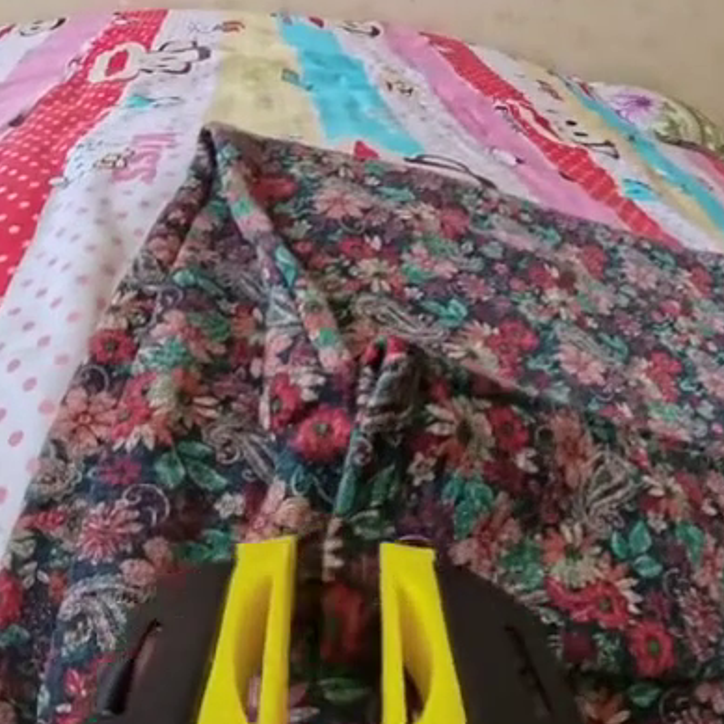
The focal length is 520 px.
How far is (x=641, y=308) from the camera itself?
39.2 centimetres

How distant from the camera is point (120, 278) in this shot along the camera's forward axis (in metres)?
0.28

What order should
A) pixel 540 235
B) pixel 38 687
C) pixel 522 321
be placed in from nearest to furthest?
pixel 38 687 < pixel 522 321 < pixel 540 235

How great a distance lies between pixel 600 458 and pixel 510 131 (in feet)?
2.04

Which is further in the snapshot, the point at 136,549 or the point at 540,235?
the point at 540,235

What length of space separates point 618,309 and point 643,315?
0.98 inches

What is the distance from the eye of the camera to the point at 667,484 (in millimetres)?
229

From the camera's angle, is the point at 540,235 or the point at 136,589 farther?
the point at 540,235

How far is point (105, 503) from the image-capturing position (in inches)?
6.78

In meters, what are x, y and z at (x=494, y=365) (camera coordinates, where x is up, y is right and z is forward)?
(0.000, 0.070, 0.283)

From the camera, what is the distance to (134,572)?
15.4cm

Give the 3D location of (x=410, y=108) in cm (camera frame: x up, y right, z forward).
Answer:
(33.3, 6.2, 67.6)

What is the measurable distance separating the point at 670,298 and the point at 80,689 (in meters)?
0.48

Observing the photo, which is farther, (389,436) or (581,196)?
(581,196)

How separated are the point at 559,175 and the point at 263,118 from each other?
1.124ft

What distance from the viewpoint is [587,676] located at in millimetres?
154

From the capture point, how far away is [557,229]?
17.13 inches

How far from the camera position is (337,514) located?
161 millimetres

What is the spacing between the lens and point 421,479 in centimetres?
17.6

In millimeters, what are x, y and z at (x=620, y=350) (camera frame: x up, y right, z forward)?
(17, 173, 343)

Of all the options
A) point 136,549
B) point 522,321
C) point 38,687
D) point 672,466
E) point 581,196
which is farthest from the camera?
point 581,196

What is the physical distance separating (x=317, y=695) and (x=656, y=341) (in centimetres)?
35.3

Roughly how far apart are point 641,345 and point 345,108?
0.42m
